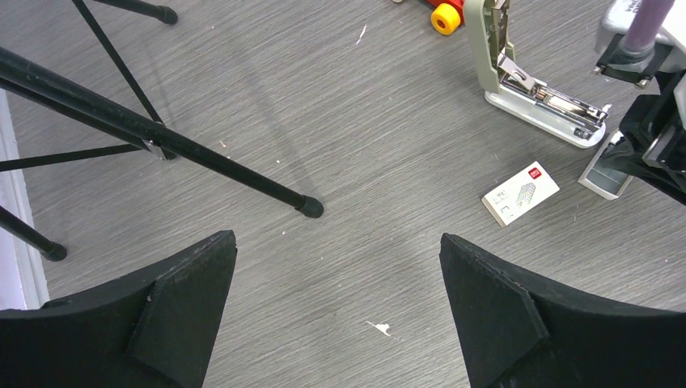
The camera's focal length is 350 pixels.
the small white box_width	2.9 centimetres.
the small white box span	5.8 centimetres.
